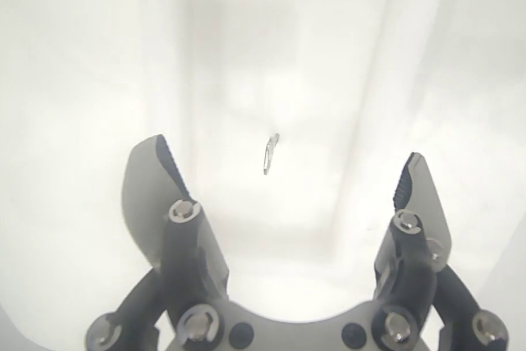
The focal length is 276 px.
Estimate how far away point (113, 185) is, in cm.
24.1
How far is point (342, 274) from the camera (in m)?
0.296
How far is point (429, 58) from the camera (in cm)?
20.2
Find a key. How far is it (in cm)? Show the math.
Pixel: (269, 154)
Opposite edges: (263, 172), (275, 133)
Size in pixels = √((275 − 263)² + (172 − 133)²) = 41 px
True size ≈ 3.5 cm
Distance from the camera = focal length × true size ÷ size in pixels = 276 × 3.5 ÷ 41 = 23.6 cm
